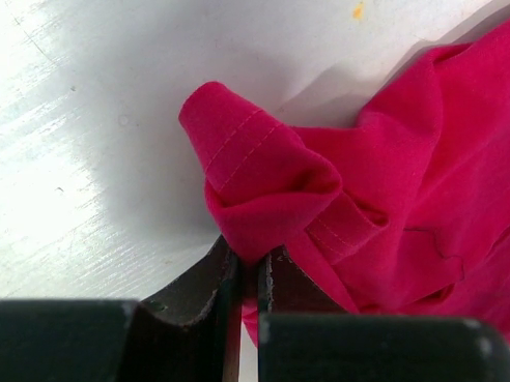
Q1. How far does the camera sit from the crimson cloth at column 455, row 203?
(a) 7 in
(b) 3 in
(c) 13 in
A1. a

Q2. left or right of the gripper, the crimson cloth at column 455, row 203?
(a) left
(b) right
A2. b

